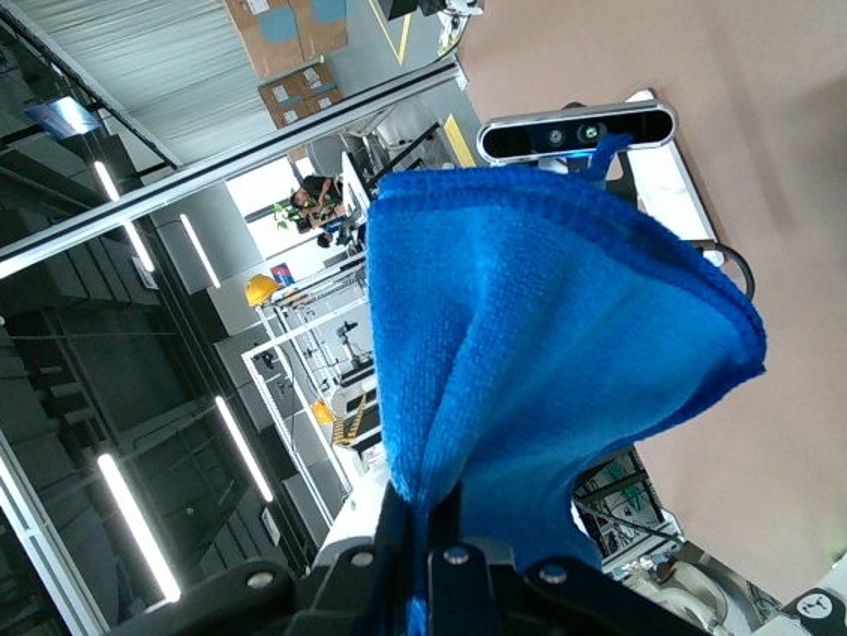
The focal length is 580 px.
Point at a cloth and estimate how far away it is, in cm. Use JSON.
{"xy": [534, 344], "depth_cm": 15.9}
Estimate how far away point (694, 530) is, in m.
1.177
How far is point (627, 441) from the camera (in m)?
0.178
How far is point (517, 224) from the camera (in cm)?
15.2
